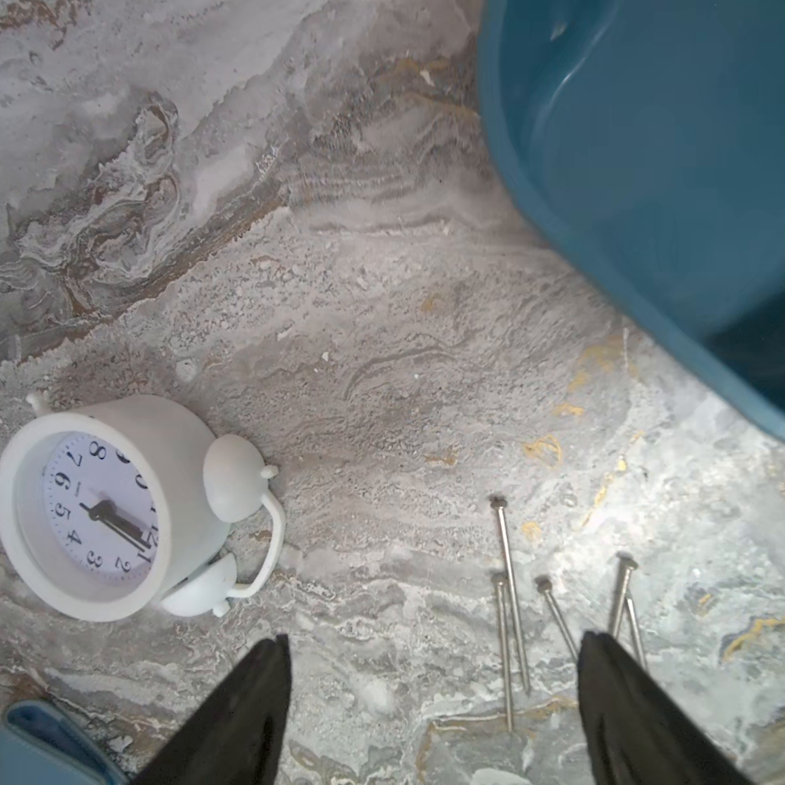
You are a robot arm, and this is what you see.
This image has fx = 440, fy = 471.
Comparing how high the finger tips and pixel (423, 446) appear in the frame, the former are lower.
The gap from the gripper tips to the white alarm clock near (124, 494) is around 0.164 meters.
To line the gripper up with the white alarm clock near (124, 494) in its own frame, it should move 0.134 meters left and 0.032 meters down.
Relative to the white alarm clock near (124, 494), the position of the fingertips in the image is lower.
